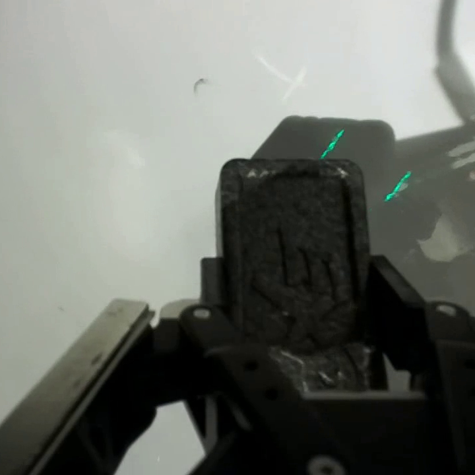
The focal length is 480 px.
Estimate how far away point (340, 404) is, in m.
0.094
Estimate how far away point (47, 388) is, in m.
0.093
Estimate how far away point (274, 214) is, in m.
0.160
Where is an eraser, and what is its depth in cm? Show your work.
Position in the image: (294, 223)
Endpoints: (293, 159), (293, 352)
Size in pixels = 352 − 159 = 193 px
Actual size ≈ 6.4 cm
Depth = focal length × actual size / size in pixels = 480 × 6.4 / 193 = 15.9 cm
